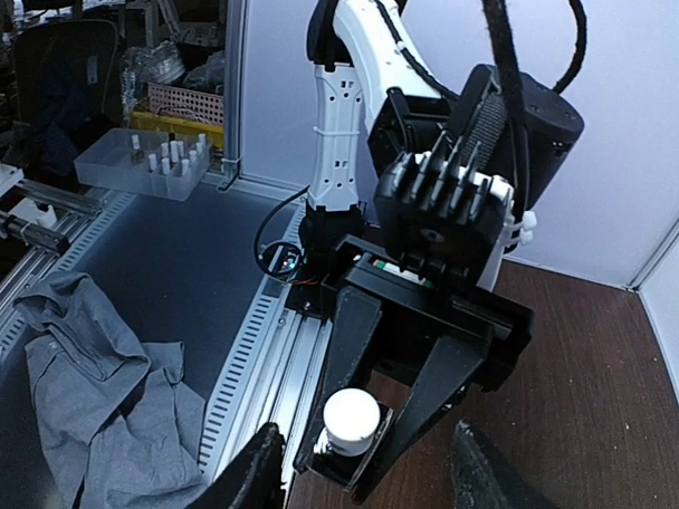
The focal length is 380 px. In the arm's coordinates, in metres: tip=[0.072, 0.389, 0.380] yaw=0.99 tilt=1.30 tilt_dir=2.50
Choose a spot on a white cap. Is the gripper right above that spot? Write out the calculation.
White cap: pixel (351, 413)
Where the gripper would land: (365, 446)
Gap right in the picture ~ -0.005 m
Gap up in the picture ~ 0.008 m
Picture right, in the arm's axes = (cos(yaw), sin(yaw)) = (cos(0.99), sin(0.99)) = (0.549, 0.836)
Picture up, in the arm's axes = (-sin(yaw), cos(yaw)) = (-0.836, 0.549)
Move = gap right * picture right + gap up * picture up = -0.005 * (0.549, 0.836) + 0.008 * (-0.836, 0.549) = (-0.009, 0.000) m
New position = tip + move = (0.072, 0.389) + (-0.009, 0.000) = (0.063, 0.389) m
Distance to move = sqrt((-0.009)**2 + 0.000**2) = 0.009 m
Lined up (within 0.02 m)? 0.009 < 0.02, so yes
